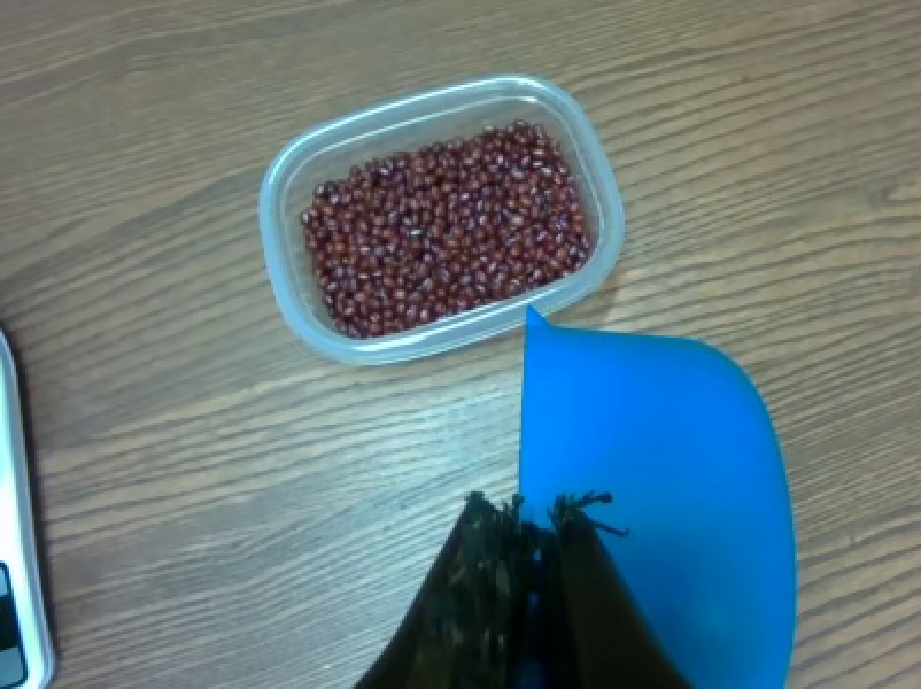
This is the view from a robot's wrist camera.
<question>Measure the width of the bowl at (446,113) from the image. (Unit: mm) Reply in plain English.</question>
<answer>I'd say 161 mm.</answer>
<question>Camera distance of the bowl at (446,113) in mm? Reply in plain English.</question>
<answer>I'd say 364 mm.</answer>
